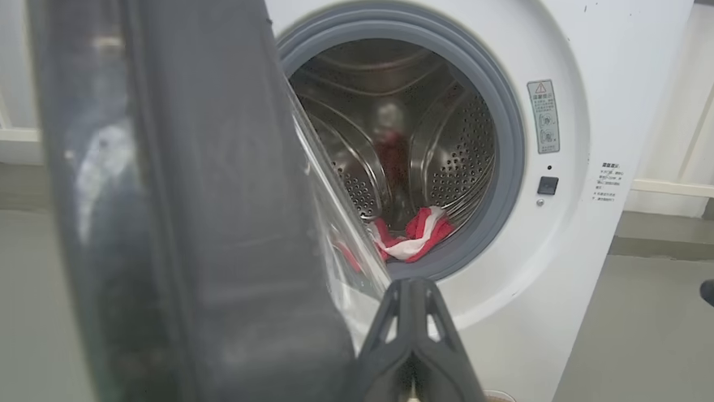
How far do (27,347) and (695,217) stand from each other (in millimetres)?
2239

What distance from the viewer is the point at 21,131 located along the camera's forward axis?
4.912 feet

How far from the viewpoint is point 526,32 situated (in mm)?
412

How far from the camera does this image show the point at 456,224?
0.574 meters

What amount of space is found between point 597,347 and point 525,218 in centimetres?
62.2

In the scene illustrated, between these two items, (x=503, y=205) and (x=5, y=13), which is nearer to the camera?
(x=503, y=205)

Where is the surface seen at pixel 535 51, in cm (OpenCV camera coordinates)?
(18.9, -15.9, 41.8)

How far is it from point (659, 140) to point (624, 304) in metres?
0.698

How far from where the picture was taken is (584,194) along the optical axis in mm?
448

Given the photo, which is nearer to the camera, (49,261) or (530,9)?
(530,9)

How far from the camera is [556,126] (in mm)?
443

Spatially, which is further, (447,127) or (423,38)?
(447,127)

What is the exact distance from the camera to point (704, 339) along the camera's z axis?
87.4cm

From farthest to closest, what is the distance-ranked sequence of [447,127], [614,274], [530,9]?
1. [614,274]
2. [447,127]
3. [530,9]

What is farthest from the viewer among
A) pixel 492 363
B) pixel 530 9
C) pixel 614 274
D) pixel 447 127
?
pixel 614 274

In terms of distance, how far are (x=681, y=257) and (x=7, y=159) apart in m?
2.547

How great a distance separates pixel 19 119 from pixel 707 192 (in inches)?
98.14

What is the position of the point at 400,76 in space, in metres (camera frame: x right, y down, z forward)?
(0.086, -0.235, 0.787)

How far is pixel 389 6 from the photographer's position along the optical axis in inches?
16.73

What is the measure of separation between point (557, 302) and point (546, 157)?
0.672ft

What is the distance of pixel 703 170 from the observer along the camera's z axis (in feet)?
4.561

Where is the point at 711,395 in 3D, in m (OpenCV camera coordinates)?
(0.771, 0.417, 0.699)

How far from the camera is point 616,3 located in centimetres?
37.9
